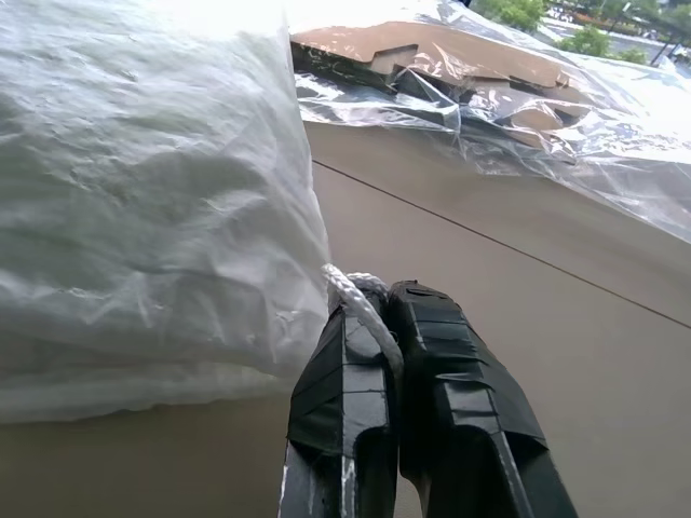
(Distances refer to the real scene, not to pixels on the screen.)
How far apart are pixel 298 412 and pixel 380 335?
0.018m

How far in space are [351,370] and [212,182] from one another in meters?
0.062

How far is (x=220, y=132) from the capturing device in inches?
4.32

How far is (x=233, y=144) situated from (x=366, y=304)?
0.062m

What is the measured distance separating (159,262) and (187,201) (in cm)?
1.7

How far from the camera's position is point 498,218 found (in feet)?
0.867

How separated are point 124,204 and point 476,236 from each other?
0.653ft

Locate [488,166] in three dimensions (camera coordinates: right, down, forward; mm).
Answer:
(106, -66, 303)

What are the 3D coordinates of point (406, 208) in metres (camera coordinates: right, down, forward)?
(0.039, -0.029, 0.250)

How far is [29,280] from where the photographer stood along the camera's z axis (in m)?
0.083

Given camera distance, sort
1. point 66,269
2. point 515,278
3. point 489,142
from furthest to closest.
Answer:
1. point 489,142
2. point 515,278
3. point 66,269

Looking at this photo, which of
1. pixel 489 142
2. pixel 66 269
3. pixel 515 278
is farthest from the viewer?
pixel 489 142

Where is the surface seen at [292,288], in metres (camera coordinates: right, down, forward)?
(-0.013, 0.008, 0.114)

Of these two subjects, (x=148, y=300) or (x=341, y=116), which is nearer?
(x=148, y=300)

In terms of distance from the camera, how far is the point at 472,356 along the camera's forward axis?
66 mm

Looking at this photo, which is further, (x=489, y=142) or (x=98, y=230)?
(x=489, y=142)

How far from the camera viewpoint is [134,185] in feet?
0.303

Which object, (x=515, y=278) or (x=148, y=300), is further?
(x=515, y=278)

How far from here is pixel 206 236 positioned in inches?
3.80

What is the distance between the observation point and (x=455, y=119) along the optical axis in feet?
1.031

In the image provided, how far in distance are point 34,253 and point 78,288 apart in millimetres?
10

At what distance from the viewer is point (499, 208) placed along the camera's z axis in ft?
0.895

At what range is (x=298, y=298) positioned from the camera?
115 millimetres
